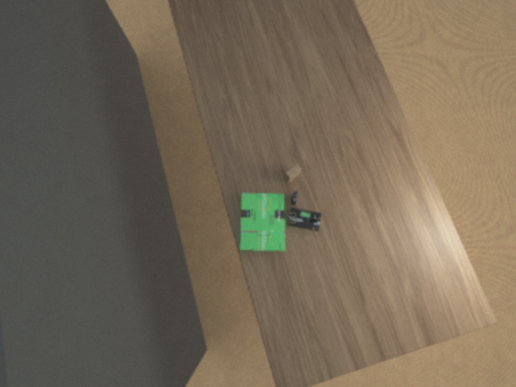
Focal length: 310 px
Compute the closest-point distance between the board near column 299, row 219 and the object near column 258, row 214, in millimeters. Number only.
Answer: 11
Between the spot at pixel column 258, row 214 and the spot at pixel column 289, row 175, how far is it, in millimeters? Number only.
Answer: 129
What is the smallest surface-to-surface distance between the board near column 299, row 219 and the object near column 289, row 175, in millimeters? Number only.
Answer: 69
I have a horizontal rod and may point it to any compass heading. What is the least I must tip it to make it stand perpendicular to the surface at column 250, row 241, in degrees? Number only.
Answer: 90
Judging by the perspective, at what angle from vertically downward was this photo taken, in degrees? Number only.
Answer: 13
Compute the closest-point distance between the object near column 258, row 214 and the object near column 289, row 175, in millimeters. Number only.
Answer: 38
